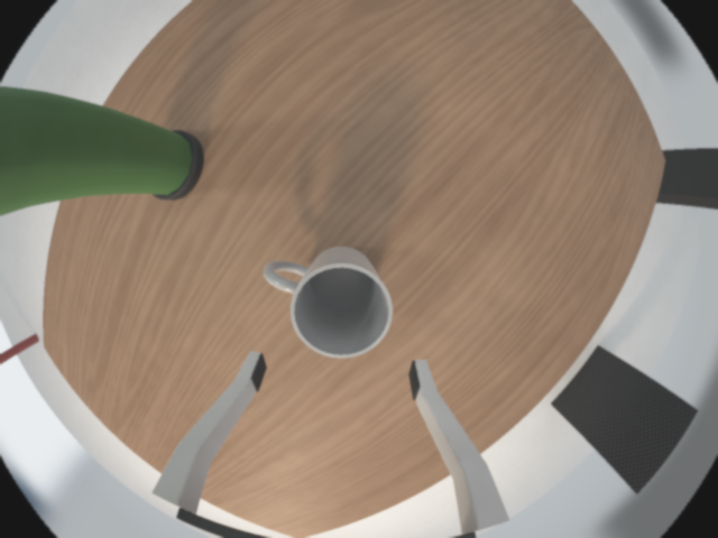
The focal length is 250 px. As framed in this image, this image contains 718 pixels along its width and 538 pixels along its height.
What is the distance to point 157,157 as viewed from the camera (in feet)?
0.549

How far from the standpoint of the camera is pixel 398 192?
27.3cm

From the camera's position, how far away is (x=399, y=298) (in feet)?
0.979

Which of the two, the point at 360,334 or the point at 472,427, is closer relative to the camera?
the point at 360,334

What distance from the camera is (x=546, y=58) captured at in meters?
0.234

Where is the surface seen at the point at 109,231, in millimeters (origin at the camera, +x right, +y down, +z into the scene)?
(-387, -58, 249)

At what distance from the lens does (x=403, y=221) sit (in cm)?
28.0

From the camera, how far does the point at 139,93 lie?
209 mm

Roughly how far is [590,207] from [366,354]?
1.463 ft

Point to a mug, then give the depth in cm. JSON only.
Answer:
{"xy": [336, 302], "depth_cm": 29.0}

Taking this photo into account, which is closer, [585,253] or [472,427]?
[585,253]

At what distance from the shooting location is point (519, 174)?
276 mm

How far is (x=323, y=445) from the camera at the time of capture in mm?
345

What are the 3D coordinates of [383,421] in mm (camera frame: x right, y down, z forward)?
(37, 238, 340)

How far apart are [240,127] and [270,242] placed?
147mm

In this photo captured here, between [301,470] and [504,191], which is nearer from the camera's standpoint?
[504,191]

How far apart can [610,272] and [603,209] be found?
0.445 feet

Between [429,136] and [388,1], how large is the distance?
0.772ft
